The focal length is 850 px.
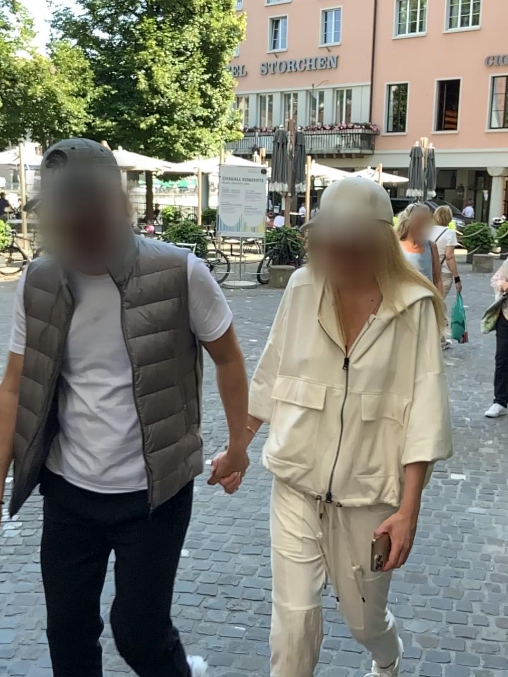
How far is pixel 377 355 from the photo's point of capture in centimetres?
211

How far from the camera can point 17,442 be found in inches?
83.7

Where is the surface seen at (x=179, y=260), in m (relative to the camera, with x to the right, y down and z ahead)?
(-0.18, -0.19, 2.02)

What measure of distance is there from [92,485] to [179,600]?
57.6 inches

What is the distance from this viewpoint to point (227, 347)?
214cm

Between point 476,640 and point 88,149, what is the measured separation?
7.68 ft

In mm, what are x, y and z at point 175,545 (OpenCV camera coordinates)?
(-197, 522, 2153)

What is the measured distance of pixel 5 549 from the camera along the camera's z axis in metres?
4.04

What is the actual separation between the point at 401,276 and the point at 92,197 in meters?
0.79

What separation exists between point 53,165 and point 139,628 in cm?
116

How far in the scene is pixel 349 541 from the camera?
219 cm

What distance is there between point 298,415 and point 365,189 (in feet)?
1.99

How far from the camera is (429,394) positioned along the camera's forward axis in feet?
6.83

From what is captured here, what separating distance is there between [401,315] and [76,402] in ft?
2.72

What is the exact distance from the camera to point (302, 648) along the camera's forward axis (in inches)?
85.7

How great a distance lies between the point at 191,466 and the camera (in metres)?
2.12

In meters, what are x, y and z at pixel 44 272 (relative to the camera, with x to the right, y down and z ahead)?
(-0.51, -0.16, 2.09)

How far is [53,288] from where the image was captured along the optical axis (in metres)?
2.06
